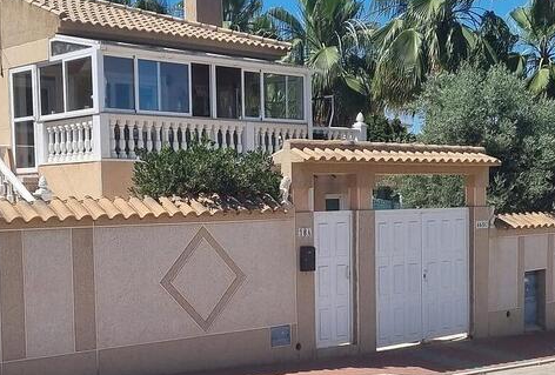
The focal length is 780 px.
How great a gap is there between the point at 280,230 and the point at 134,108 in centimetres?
430

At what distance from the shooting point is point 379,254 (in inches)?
462

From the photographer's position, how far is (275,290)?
10578mm

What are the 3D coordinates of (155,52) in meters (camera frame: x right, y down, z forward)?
(-2.20, -2.44, 13.81)

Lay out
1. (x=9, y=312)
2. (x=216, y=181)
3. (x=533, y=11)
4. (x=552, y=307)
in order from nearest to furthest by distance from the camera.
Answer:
(x=9, y=312), (x=216, y=181), (x=552, y=307), (x=533, y=11)

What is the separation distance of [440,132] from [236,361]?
7057mm

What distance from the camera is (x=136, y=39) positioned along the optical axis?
15.0 meters

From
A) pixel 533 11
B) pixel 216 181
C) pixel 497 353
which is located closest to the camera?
pixel 216 181

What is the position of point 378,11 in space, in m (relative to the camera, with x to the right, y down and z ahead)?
(2.74, -4.82, 21.26)

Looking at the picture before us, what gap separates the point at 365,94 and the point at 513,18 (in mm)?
4469

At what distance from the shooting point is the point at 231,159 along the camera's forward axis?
33.8ft

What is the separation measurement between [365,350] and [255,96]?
6.69 meters

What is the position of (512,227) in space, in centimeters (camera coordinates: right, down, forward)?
(400, 67, 1370)

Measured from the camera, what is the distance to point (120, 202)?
9.39 metres

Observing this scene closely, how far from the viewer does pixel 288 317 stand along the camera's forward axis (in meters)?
10.7

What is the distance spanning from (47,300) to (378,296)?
518 cm

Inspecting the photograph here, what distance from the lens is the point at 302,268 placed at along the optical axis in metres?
10.7

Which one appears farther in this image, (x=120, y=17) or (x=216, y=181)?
(x=120, y=17)

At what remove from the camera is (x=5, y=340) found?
8.21 m

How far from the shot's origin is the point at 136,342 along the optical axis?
921cm

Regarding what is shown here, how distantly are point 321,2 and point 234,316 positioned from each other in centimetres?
1408

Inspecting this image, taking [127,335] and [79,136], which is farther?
[79,136]

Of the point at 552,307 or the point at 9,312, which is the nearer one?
the point at 9,312
